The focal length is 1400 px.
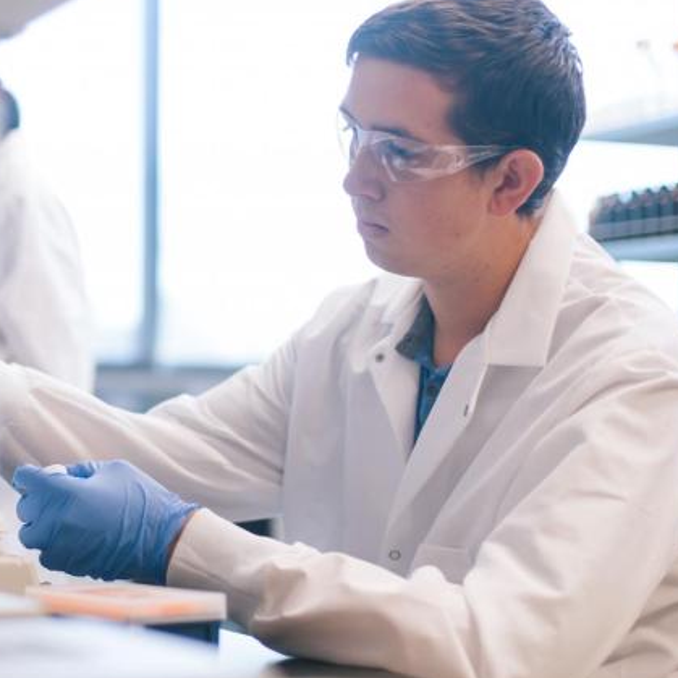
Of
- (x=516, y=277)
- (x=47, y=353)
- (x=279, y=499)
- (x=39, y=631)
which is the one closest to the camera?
(x=39, y=631)

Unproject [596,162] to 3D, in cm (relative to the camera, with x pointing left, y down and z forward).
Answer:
(-112, -76, 612)

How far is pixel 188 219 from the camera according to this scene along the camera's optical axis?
5646 millimetres

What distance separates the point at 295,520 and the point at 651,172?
15.3ft

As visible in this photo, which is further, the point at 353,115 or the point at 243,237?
the point at 243,237

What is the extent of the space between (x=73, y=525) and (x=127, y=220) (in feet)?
13.9

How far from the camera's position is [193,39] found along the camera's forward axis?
5.68m

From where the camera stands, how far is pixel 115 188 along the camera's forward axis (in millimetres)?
5547

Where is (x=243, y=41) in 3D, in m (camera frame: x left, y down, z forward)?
(0.38, -1.20, 5.69)

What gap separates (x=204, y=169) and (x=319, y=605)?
4.58 m

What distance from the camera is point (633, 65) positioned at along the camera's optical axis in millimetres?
5649

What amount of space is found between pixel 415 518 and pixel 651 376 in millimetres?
386

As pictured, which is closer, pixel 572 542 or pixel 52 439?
pixel 572 542

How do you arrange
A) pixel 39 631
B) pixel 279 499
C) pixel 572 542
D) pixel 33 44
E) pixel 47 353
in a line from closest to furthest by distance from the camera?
1. pixel 39 631
2. pixel 572 542
3. pixel 279 499
4. pixel 47 353
5. pixel 33 44

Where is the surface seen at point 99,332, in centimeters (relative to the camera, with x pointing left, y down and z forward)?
(94, -3, 551)

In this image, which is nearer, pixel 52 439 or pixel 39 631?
pixel 39 631

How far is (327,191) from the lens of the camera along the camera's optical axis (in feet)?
19.0

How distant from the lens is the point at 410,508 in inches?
68.6

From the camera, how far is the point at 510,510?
59.3 inches

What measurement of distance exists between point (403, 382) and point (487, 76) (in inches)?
16.4

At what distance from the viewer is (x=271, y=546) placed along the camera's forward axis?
1.37 m

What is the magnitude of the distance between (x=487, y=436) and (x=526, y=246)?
11.4 inches

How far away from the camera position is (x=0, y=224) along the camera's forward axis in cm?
266
